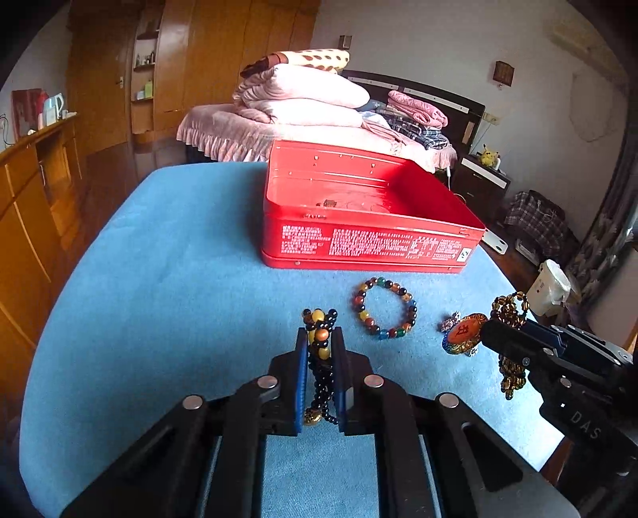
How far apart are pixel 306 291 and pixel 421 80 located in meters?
2.936

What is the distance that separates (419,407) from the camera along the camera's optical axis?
0.070m

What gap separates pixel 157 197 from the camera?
0.302m

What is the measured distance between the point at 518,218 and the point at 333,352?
233.4cm

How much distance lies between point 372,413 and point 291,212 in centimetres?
16.1

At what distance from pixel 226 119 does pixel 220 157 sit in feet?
0.803

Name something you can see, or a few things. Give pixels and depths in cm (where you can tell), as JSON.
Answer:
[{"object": "blue tablecloth", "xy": [160, 279], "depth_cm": 19.7}, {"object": "multicolour bead bracelet", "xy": [385, 309]}]

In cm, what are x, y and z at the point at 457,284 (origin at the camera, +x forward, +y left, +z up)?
(26.1, -16.7, -1.6)

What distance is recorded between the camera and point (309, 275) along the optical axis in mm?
234

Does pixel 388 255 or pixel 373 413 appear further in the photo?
pixel 388 255

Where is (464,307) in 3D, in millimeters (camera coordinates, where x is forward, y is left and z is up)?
(234, -160, -39)

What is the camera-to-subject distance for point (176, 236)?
244mm

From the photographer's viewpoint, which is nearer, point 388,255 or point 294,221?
point 294,221

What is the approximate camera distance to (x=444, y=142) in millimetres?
1566

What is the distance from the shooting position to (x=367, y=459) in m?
0.119

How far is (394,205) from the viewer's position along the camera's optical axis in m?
0.387

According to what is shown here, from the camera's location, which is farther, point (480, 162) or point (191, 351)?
point (480, 162)

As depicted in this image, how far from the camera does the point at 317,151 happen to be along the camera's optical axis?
37.0 centimetres
